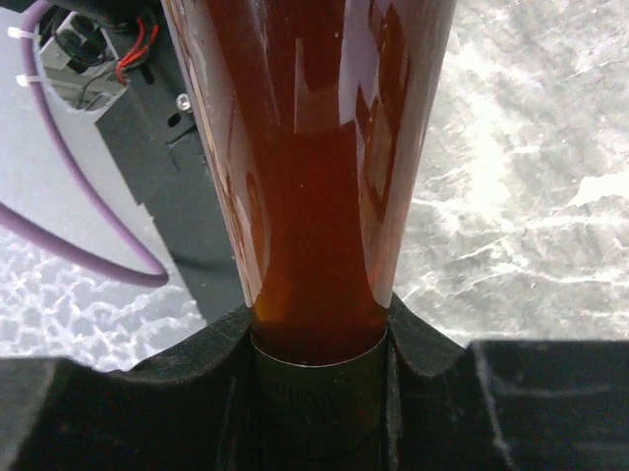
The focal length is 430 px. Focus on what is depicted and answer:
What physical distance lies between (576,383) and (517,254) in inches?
7.48

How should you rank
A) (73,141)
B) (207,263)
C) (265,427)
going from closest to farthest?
(265,427), (207,263), (73,141)

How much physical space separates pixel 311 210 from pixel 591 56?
0.571 feet

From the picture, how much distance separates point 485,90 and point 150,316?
254 mm

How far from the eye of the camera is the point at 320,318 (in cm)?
9.4

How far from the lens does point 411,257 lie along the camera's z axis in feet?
0.740

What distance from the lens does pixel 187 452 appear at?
2.48 inches

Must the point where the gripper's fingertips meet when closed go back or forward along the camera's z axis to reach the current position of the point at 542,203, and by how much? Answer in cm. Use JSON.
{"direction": "forward", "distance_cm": 4.6}

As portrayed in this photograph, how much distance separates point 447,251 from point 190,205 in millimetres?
160

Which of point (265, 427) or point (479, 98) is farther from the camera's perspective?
point (479, 98)

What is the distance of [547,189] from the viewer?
19.3cm

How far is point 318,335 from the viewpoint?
97mm

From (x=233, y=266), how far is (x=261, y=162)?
7.64 inches

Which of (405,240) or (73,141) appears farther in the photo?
(73,141)

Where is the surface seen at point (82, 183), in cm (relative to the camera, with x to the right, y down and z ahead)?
(-16.1, -3.7, 30.8)

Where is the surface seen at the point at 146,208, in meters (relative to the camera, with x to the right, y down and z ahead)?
(-0.110, -0.018, 0.290)

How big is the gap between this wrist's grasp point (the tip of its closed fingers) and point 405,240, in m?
0.089

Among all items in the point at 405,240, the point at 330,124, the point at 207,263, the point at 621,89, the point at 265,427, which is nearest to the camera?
the point at 330,124

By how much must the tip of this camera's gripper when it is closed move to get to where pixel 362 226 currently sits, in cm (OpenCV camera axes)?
(0.4, -2.0, -6.3)

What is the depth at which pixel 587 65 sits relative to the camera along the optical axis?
18.0 cm

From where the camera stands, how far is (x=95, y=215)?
31.1 centimetres

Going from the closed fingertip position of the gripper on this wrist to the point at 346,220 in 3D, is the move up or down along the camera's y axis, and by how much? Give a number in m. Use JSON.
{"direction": "up", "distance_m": 0.021}

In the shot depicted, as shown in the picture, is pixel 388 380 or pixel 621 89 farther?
pixel 621 89

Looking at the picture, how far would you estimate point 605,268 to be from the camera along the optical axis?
0.614ft

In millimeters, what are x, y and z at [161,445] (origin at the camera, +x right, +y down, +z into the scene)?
(-20, 28, 58)

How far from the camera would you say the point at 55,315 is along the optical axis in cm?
34.5

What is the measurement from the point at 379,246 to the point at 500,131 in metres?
0.141
